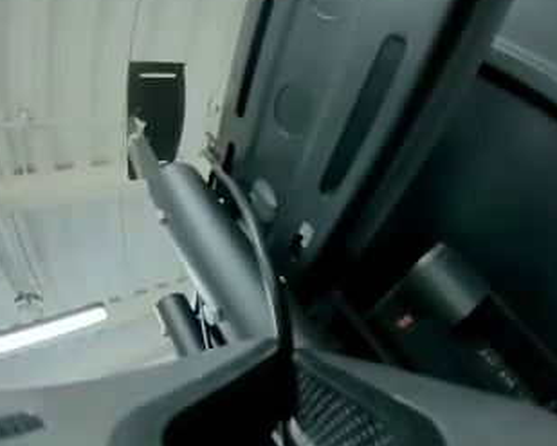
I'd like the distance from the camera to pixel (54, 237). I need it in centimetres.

163.2 cm

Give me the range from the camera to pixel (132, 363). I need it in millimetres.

2671 mm

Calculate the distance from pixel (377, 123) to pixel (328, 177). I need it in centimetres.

3.9 cm

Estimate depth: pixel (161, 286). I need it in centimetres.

276.6 cm

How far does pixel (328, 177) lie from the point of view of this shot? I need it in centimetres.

13.9 cm

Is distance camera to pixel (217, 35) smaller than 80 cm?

No

